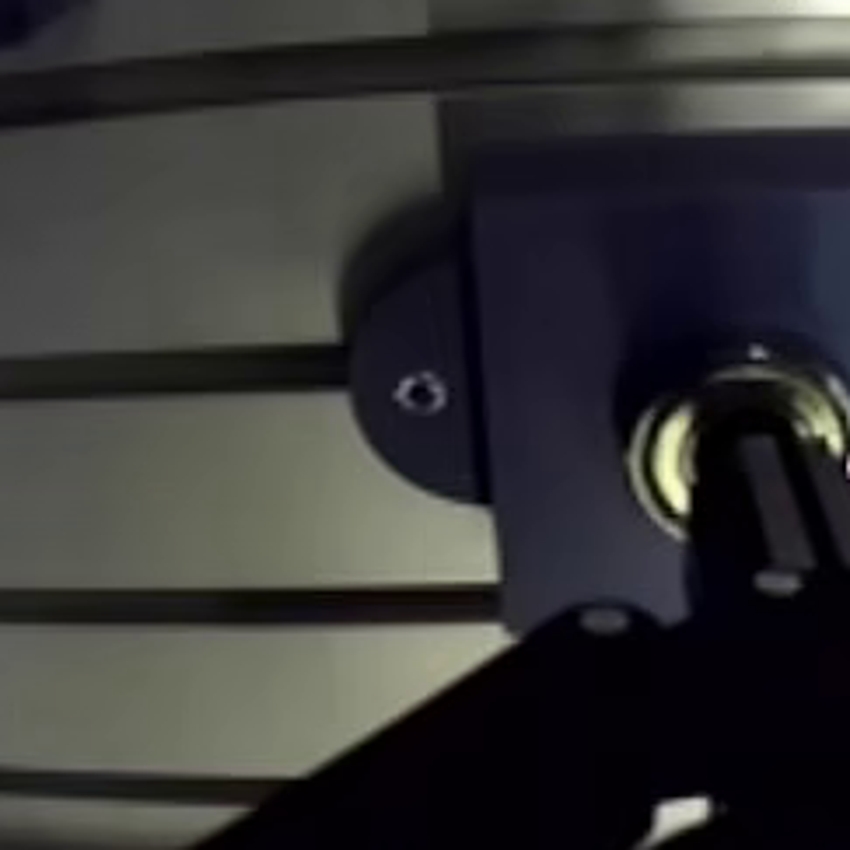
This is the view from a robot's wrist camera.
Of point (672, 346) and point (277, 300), point (672, 346) is higher.
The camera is 19.2 centimetres above the table.
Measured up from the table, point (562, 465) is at 2.7 centimetres.
